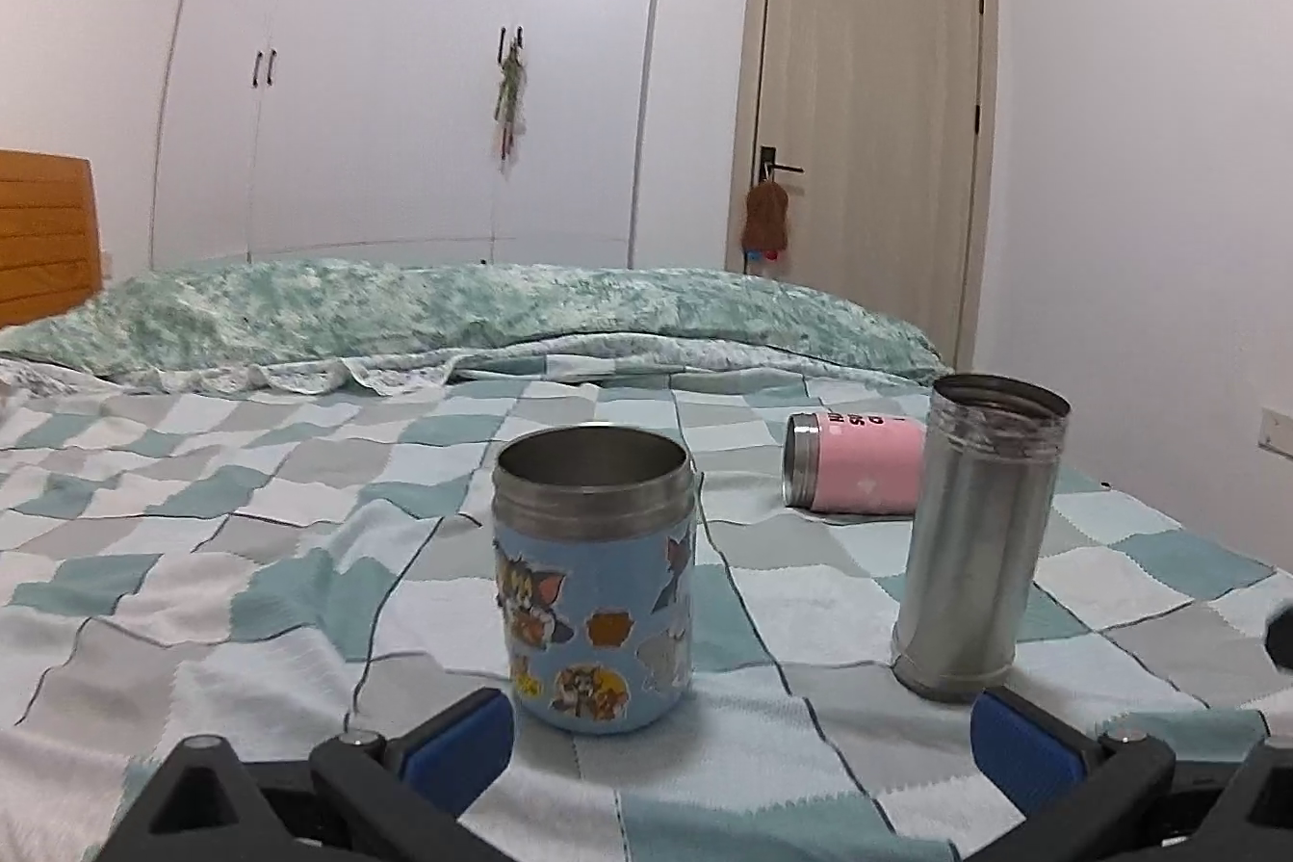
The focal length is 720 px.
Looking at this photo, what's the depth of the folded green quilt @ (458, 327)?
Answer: Around 100.5 cm.
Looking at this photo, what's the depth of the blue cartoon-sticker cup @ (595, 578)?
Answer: Around 25.4 cm.
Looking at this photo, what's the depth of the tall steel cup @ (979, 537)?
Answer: Around 30.0 cm.
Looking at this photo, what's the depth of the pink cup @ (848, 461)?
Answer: Around 56.2 cm.
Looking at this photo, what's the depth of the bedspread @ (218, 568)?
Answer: Around 35.6 cm.
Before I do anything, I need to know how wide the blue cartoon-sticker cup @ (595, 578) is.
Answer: Probably around 7.6 cm.
